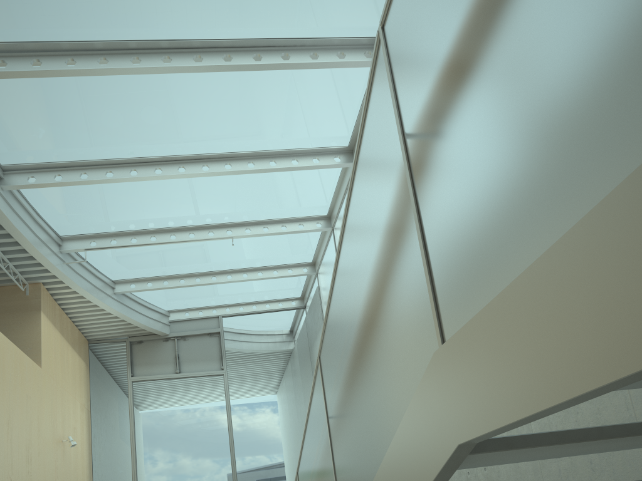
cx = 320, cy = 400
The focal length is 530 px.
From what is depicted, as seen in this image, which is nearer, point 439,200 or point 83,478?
point 439,200

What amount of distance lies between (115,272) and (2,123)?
3802 mm

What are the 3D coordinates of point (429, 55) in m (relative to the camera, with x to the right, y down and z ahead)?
(0.26, -0.82, 1.27)

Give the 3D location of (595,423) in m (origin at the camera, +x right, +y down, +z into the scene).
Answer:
(1.58, 0.14, 3.06)

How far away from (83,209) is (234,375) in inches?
190

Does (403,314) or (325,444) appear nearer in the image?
(403,314)

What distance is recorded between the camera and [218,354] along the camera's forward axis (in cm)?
1173

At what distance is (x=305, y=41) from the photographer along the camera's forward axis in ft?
18.1

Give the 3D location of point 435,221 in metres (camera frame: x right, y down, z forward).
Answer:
(0.28, -0.44, 1.31)

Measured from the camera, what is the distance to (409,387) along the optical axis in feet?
5.22

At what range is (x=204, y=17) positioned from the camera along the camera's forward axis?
5041 millimetres

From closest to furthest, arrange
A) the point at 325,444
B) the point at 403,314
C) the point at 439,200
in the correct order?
the point at 439,200 < the point at 403,314 < the point at 325,444

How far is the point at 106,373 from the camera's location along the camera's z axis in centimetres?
1119

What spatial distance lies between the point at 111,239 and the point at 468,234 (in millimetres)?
8312

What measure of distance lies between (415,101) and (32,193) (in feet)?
23.7

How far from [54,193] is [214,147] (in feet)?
7.43

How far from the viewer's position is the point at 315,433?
10.7ft

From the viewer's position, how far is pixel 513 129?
3.14ft

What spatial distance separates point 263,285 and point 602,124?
1083 centimetres

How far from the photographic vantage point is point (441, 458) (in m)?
1.35

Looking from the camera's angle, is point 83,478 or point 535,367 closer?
point 535,367

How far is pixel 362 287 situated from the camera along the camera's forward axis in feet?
6.50

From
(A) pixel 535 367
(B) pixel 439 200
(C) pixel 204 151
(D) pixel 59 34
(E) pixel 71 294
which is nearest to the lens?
(A) pixel 535 367
